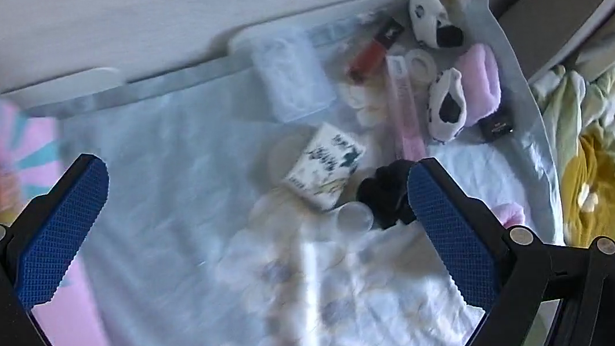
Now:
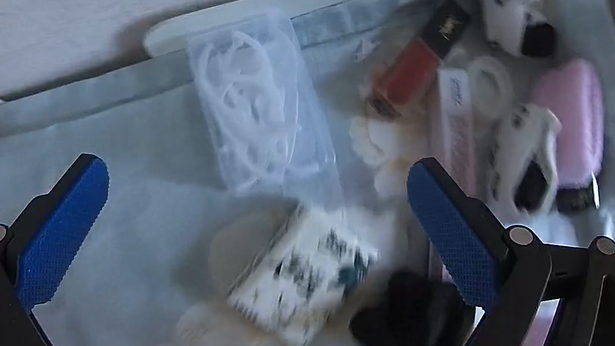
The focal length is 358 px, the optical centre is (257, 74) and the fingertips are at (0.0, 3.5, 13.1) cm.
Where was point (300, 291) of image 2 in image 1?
[325, 168]
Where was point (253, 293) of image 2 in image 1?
[299, 170]
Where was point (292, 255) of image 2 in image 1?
[317, 148]
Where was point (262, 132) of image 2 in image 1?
[294, 88]
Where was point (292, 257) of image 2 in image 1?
[318, 149]
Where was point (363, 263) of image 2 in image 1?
[358, 153]
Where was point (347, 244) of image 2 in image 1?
[347, 142]
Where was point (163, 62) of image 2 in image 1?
[235, 57]
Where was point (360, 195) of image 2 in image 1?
[350, 124]
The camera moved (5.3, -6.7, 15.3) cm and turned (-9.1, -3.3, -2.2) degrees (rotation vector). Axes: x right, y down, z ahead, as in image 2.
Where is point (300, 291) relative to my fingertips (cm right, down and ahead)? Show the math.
In image 1: (325, 168)
Lens distortion: too large to triangulate
Depth by eye ≈ 14.4 cm
Right of the camera ≈ 2.0 cm
Down from the camera ≈ 10.1 cm
Offset = (right, down, depth) - fingertips = (2.0, 10.1, 14.4) - (0.0, 3.5, 13.1) = (2.0, 6.6, 1.3) cm
If I closed now, would that point be between the fingertips? no
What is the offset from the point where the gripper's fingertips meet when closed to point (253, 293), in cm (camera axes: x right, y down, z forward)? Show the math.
In image 1: (299, 170)
Lens distortion: too large to triangulate
Depth by eye ≈ 14.4 cm
Right of the camera ≈ -0.2 cm
Down from the camera ≈ 10.2 cm
Offset = (right, down, depth) - fingertips = (-0.2, 10.2, 14.4) - (0.0, 3.5, 13.1) = (-0.2, 6.7, 1.3) cm
If I closed now, would that point be between the fingertips? no
